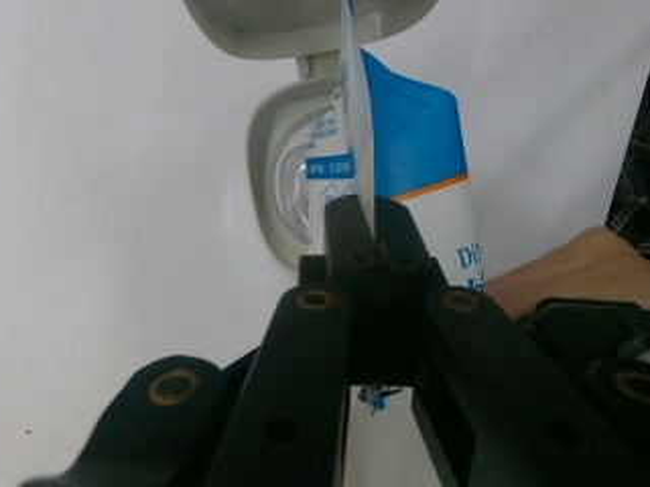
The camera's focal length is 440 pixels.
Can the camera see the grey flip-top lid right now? Yes
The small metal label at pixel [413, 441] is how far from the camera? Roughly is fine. I don't see the small metal label anywhere in the frame.
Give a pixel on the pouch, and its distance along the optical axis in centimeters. [411, 143], 13cm
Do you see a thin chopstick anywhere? No
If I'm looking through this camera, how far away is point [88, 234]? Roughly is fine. 27cm
